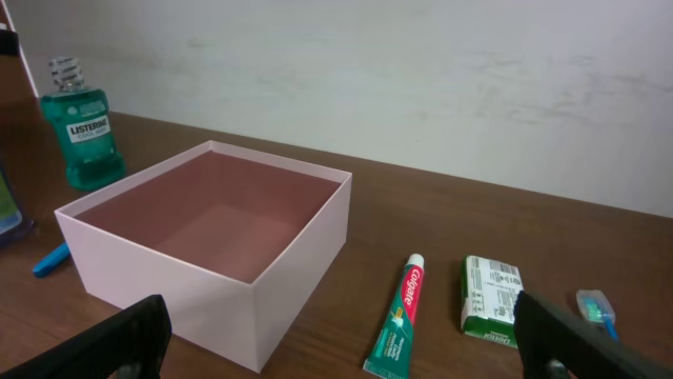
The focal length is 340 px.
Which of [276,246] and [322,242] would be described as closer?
[322,242]

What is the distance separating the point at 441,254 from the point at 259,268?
21.1 centimetres

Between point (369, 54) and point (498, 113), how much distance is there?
229 millimetres

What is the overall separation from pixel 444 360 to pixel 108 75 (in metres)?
0.879

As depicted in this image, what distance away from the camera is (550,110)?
51.3 centimetres

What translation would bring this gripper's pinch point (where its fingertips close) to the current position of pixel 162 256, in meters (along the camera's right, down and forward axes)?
(-0.118, 0.012, 0.140)

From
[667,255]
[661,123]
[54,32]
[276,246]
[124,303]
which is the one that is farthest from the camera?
[54,32]

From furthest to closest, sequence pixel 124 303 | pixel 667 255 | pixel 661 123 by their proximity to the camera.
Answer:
pixel 661 123 > pixel 667 255 > pixel 124 303

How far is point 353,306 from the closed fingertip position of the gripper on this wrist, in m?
0.244

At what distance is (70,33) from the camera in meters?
0.758

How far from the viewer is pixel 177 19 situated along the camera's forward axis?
0.657m

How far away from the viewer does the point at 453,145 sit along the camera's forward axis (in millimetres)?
586

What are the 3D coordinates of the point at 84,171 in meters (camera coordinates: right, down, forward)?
(-0.351, -0.024, 0.477)

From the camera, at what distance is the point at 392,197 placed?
1.715 ft

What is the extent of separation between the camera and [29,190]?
0.476 metres

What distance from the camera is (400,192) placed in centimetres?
53.8

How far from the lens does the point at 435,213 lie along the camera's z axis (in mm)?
489

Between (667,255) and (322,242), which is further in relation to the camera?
(667,255)

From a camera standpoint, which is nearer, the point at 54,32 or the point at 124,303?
the point at 124,303

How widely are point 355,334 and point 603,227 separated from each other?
0.415 meters

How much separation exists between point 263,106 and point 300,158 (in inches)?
5.42

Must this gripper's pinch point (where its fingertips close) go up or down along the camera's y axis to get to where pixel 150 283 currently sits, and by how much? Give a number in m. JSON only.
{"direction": "down", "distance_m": 0.038}

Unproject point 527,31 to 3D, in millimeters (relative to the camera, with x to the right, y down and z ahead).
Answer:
(276, -223, 481)

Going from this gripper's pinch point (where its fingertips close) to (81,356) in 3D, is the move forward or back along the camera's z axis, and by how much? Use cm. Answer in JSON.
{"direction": "back", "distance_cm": 3.1}

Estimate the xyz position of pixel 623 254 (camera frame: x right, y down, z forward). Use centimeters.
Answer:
(36.7, 8.3, 42.8)

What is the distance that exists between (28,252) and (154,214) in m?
0.141

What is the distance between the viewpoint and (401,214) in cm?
48.0
